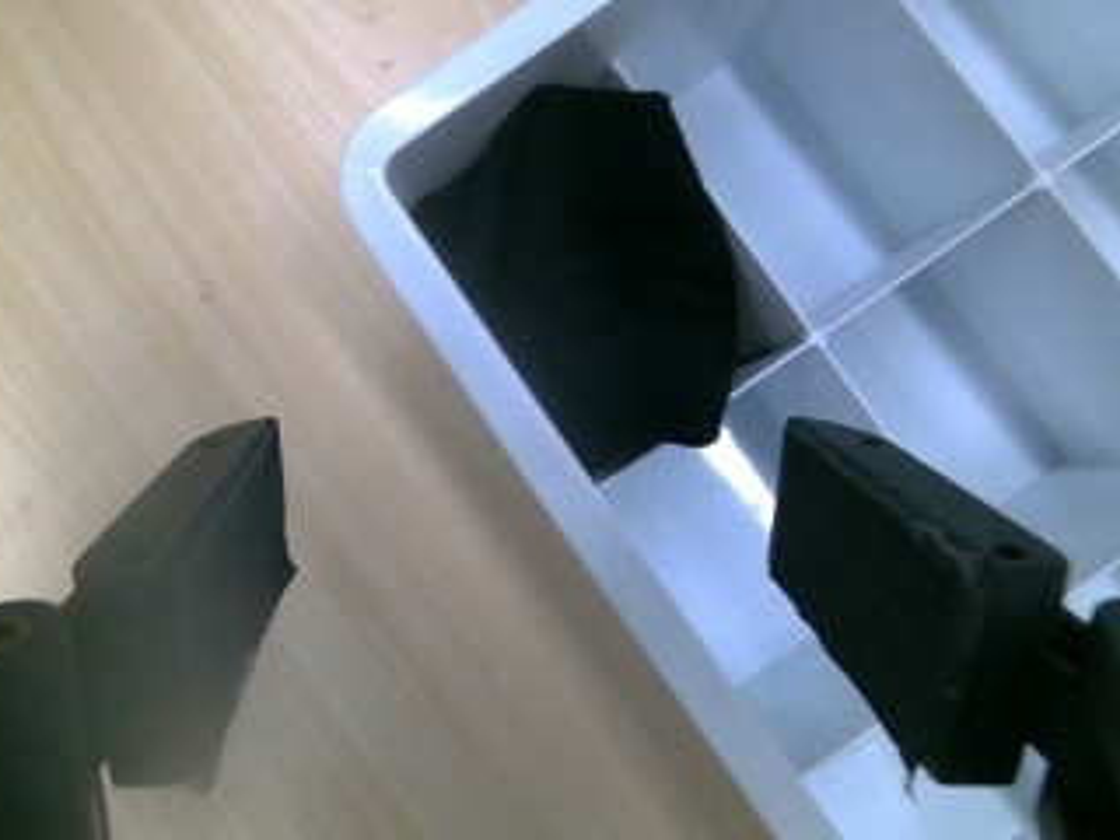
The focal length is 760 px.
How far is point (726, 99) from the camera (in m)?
0.22
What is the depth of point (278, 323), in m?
0.22
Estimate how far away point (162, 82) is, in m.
0.23
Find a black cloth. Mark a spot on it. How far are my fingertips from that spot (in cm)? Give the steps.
Where the fingertips would meet: pixel (524, 463), depth: about 11.2 cm
Black cloth: pixel (572, 229), depth: about 15.7 cm
Ahead = object depth - fingertip depth = 15.7 - 11.2 = 4.5 cm
Right of the fingertips: about 1.3 cm
Down from the fingertips: about -4.6 cm
Straight-line distance = sqrt(ahead^2 + right^2 + down^2) = sqrt(4.5^2 + 1.3^2 + (-4.6)^2) = 6.6 cm
